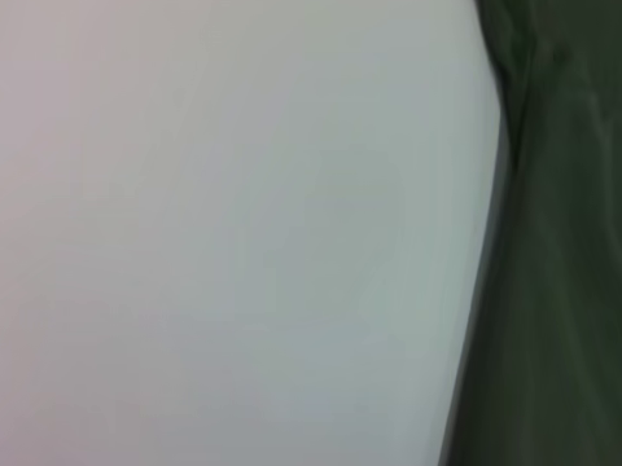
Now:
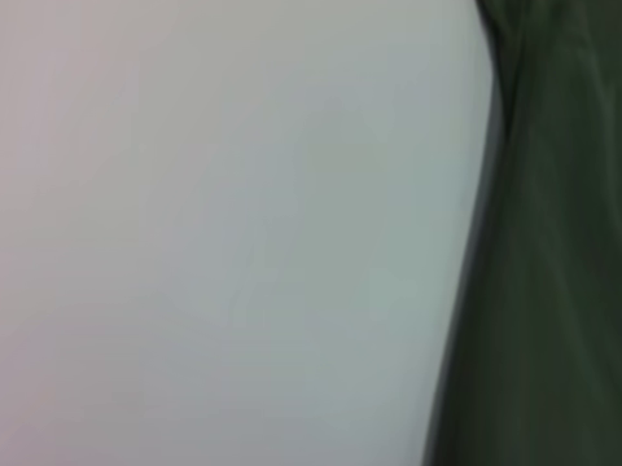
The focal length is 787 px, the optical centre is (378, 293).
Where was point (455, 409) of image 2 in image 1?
[467, 427]
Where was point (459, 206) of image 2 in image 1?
[470, 238]
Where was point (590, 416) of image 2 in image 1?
[591, 434]
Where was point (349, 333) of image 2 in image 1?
[372, 356]
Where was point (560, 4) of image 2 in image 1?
[562, 47]
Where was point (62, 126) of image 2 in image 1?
[125, 171]
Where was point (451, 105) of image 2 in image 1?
[463, 144]
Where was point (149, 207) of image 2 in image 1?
[198, 243]
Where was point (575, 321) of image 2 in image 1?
[578, 345]
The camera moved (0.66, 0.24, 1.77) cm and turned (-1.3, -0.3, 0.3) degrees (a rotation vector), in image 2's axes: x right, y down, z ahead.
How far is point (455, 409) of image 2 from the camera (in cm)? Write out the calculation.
Same point in image 1: (467, 427)
Lens distortion: small
With the camera's turn undone = (467, 427) rotated by (1.3, 0.3, -0.3) degrees = (472, 408)
Parallax in x = 472 - 455 = 17 px
Pixels from centre = 472 - 378 = 94 px
Depth = (focal length * move right - pixels from centre * move ahead) / parallax = (787 * 0.66 - 94 * 1.77) / 17 = (519.42 - 166.38) / 17 = 353.04 / 17 = 20.8 cm
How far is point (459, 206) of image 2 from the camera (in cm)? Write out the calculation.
Same point in image 1: (470, 238)
Lens distortion: small
With the camera's turn undone = (470, 238) rotated by (1.3, 0.3, -0.3) degrees = (474, 219)
Parallax in x = 474 - 459 = 15 px
Pixels from centre = 474 - 378 = 96 px
Depth = (focal length * move right - pixels from centre * move ahead) / parallax = (787 * 0.66 - 96 * 1.77) / 15 = (519.42 - 169.92) / 15 = 349.5 / 15 = 23.3 cm
